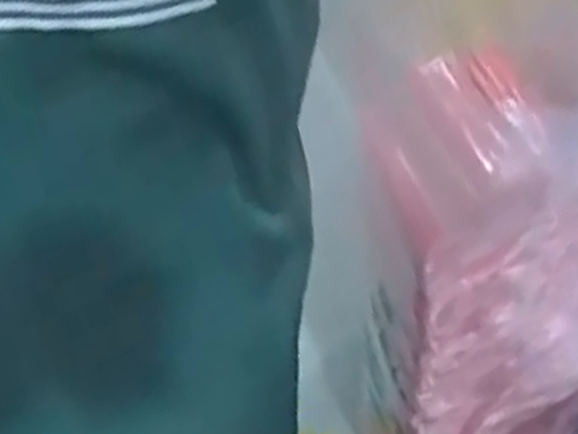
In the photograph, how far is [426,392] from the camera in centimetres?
90.6

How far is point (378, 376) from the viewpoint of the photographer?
1117 millimetres

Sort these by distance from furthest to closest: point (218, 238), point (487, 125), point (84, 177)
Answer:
point (487, 125) > point (218, 238) > point (84, 177)

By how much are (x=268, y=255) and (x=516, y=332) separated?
0.32 meters

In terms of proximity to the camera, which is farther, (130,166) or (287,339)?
(287,339)

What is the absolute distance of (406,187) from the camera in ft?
2.68

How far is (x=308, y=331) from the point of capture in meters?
1.50

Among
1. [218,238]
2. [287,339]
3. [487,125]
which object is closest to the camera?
[218,238]

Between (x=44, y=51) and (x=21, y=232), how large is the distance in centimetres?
10.0

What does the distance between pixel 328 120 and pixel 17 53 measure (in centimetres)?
147.9

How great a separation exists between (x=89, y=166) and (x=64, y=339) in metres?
0.12

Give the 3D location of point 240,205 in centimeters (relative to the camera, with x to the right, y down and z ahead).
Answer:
(-2.8, -0.7, 57.9)

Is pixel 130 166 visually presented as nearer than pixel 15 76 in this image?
No

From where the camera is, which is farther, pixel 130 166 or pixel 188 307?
pixel 188 307

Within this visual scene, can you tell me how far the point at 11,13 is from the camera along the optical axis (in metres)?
0.42

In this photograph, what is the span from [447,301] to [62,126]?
17.96 inches

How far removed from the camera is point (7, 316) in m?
0.52

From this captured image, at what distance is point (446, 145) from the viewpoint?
79.4cm

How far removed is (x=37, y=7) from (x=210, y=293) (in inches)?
8.81

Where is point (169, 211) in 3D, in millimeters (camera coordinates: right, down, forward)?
(-64, -3, 529)

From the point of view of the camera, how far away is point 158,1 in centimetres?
45.0

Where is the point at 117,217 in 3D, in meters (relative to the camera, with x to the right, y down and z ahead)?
(-0.088, 0.000, 0.514)

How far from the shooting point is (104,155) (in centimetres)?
48.0
